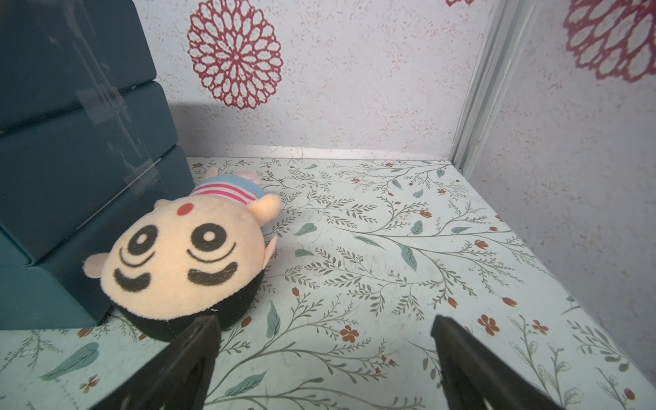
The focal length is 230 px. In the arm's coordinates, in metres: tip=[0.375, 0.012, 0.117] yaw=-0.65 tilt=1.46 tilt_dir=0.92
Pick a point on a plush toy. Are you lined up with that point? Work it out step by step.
Plush toy: at (183, 267)
Going straight down, the gripper lands: below the image
Error right in the image: about -0.096 m
Error up in the image: about 0.054 m
Image right, in the arm's axes = (cos(yaw), sin(yaw)) = (cos(-0.65), sin(-0.65)) = (0.796, -0.605)
Image up, in the arm's axes = (-sin(yaw), cos(yaw)) = (0.605, 0.796)
Move = error right * image right + error up * image up = -0.096 * (0.796, -0.605) + 0.054 * (0.605, 0.796) = (-0.044, 0.101) m
Goal = tip + move = (0.375, 0.012) + (-0.044, 0.101) = (0.331, 0.113) m
Length of the move = sqrt((-0.044)^2 + 0.101^2) = 0.110 m
Lined up (within 0.02 m)? 0.110 >= 0.02, so no
